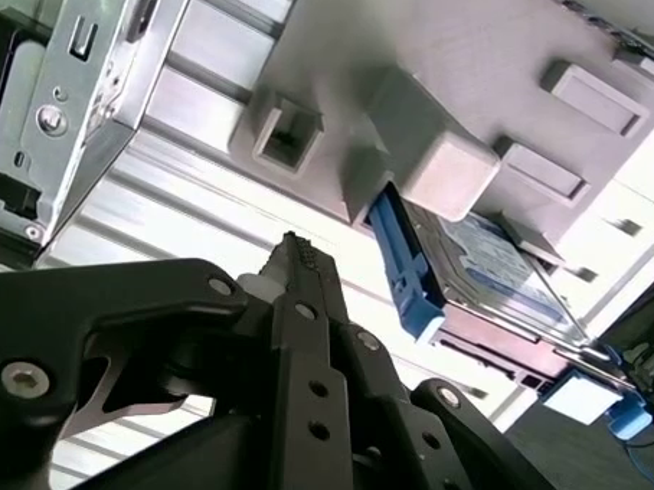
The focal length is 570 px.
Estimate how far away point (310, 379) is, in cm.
9.5
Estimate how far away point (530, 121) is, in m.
0.327
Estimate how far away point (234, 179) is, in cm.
36.0
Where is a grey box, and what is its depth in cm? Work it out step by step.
Location: (569, 81)
Edges: (550, 70), (642, 127)
Apparent span = √((642 - 550)² + (127 - 70)²) = 108 px
True span ≈ 6.3 cm
Distance = focal length × true span / apparent span = 570 × 6.3 / 108 = 33.2 cm
